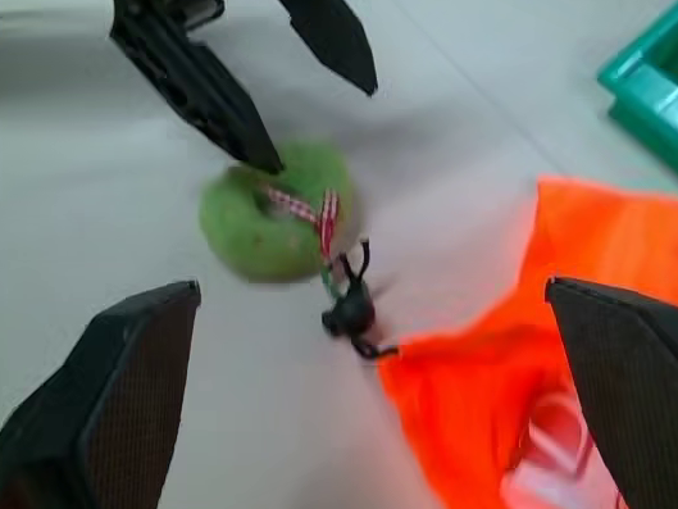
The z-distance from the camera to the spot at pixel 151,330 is 7.3 cm.
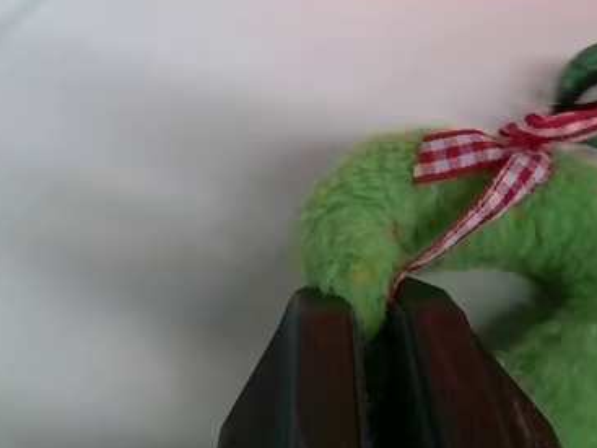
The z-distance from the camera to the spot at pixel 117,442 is 10.2 cm.
